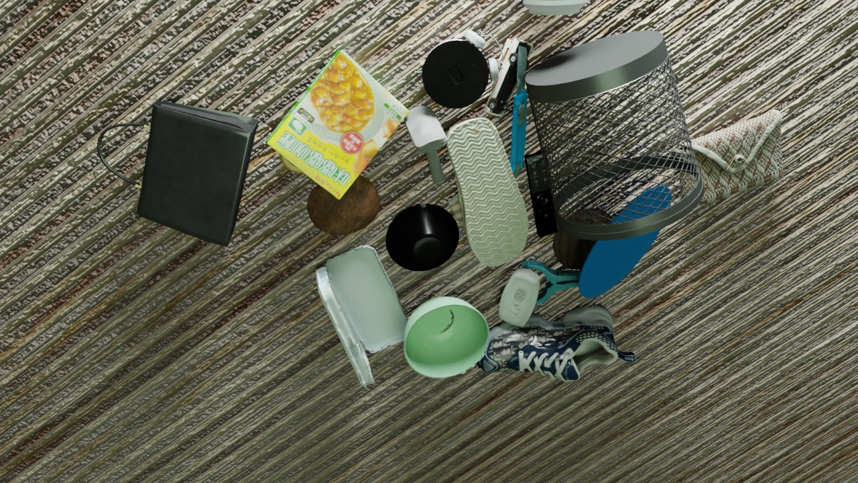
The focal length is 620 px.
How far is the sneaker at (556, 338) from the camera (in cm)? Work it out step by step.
Edges: (477, 364), (614, 339)
Physical size parallel to the image plane ≈ 24.9 cm
Size in pixels = √((614 - 477)² + (364 - 339)²) = 139 px
Distance = focal length · physical size / size in pixels = 620 · 24.9 / 139 = 111.1 cm
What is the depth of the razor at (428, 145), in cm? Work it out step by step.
Edges: (409, 110), (444, 178)
Physical size parallel to the image plane ≈ 11.6 cm
Size in pixels = √((444 - 409)² + (178 - 110)²) = 76 px
Distance = focal length · physical size / size in pixels = 620 · 11.6 / 76 = 94.6 cm
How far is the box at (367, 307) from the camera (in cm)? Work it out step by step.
Edges: (319, 267), (372, 384)
Physical size parallel to the image plane ≈ 20.9 cm
Size in pixels = √((372 - 319)² + (384 - 267)²) = 128 px
Distance = focal length · physical size / size in pixels = 620 · 20.9 / 128 = 101.2 cm
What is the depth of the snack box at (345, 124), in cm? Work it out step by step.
Edges: (375, 79), (301, 171)
Physical size parallel to the image plane ≈ 16.9 cm
Size in pixels = √((375 - 301)² + (171 - 79)²) = 118 px
Distance = focal length · physical size / size in pixels = 620 · 16.9 / 118 = 88.8 cm
